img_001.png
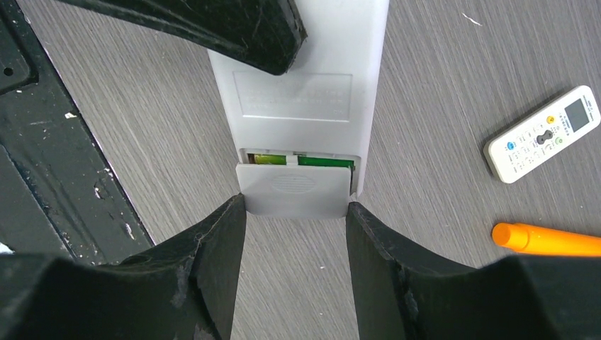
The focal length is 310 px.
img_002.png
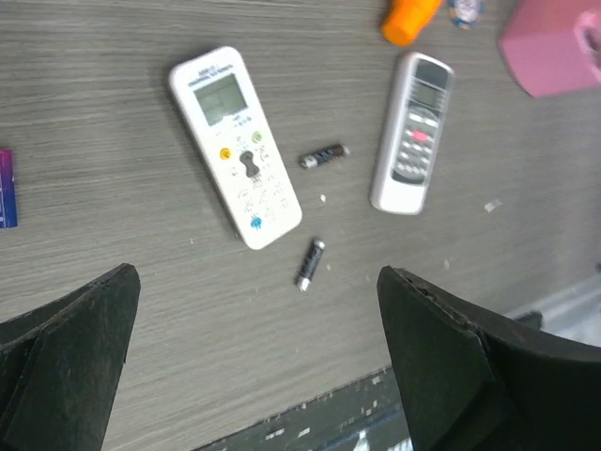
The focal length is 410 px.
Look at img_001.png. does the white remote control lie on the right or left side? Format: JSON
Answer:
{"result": "right"}
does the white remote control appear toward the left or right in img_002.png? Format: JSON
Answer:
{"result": "left"}
